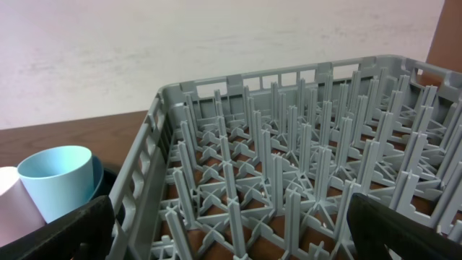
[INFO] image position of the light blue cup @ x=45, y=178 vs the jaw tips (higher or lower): higher
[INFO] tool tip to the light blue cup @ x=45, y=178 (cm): 25.6
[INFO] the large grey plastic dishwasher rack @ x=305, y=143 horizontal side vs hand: right
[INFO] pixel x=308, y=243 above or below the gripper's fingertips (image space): below
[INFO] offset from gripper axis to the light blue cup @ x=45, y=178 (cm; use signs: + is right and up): -20.1, -8.3
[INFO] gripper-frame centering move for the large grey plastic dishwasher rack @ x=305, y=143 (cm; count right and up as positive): 10.3, -7.9
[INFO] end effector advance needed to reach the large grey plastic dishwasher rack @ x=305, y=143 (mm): 212
